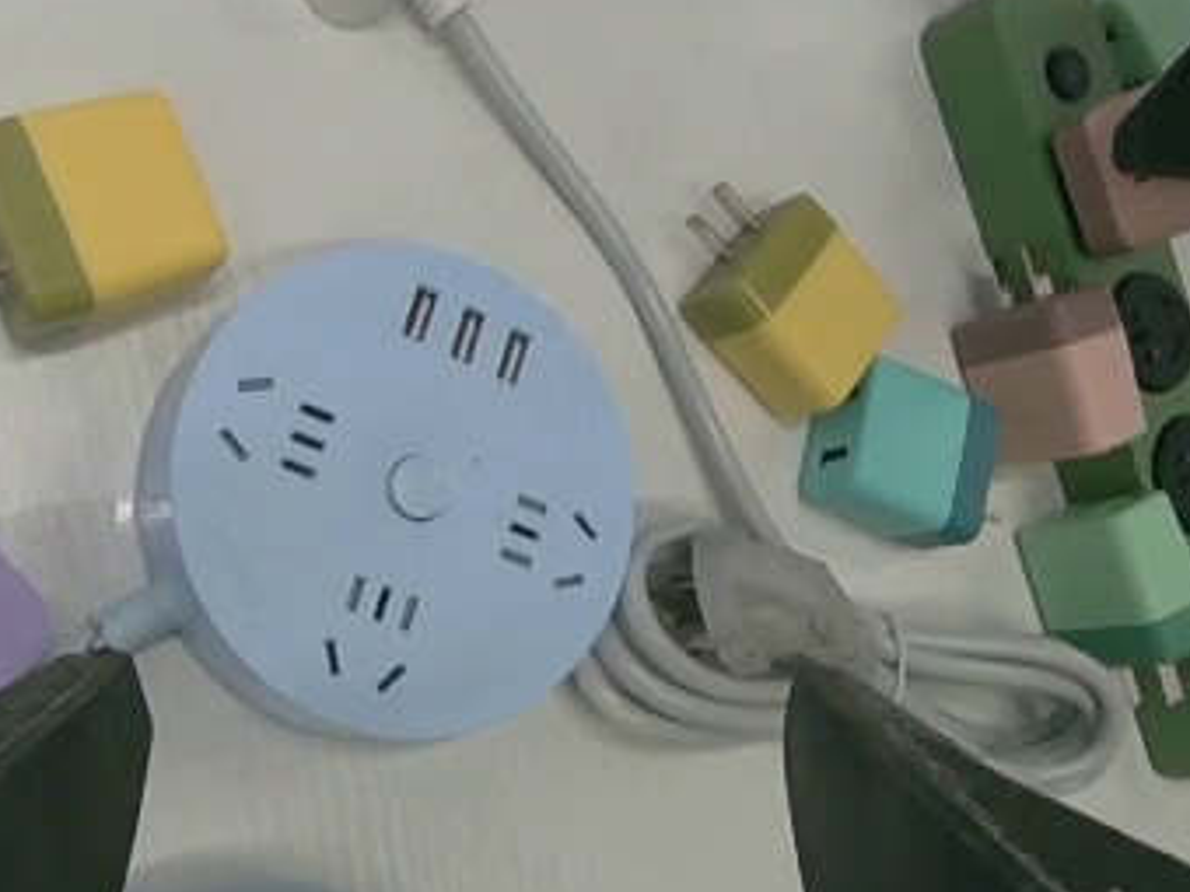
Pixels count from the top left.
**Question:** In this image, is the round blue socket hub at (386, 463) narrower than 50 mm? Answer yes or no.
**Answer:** no

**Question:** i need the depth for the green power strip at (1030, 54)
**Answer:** 394 mm

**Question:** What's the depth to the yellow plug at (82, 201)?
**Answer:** 270 mm

